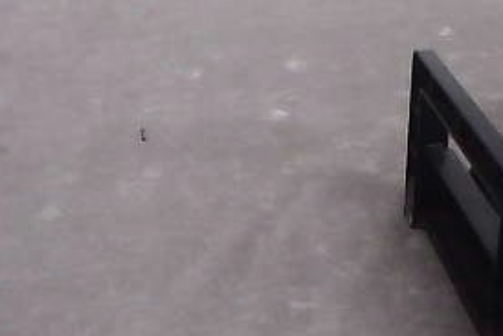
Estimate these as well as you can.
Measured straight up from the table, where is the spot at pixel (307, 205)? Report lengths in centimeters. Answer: about 0.0 cm
